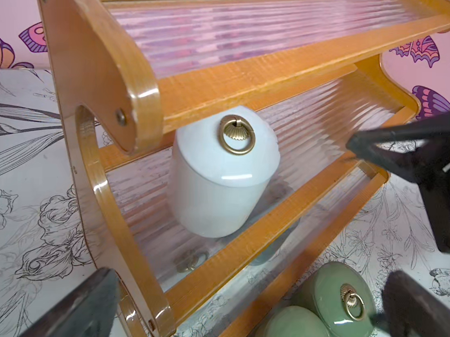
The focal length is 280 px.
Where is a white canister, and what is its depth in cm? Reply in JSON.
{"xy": [225, 148], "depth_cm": 17.4}
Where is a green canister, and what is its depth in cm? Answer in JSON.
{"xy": [334, 293], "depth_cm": 30.3}
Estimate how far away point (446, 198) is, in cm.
19.7
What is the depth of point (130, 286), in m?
0.183
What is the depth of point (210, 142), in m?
0.175
